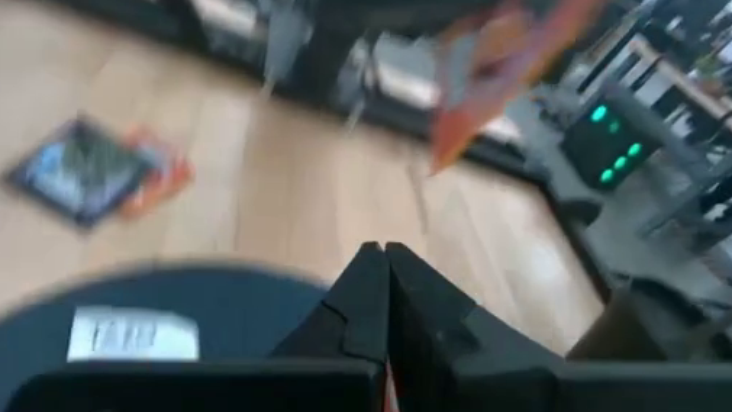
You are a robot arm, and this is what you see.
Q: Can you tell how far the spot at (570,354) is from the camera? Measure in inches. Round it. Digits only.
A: 17
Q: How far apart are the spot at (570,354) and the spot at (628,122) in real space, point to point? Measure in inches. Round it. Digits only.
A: 127
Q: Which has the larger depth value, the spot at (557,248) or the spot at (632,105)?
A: spot at (632,105)
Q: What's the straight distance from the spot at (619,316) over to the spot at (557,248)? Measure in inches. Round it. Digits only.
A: 9
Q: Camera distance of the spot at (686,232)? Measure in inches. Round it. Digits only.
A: 139
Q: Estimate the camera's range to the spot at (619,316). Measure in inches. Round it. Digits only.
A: 15
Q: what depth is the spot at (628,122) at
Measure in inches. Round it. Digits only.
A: 125
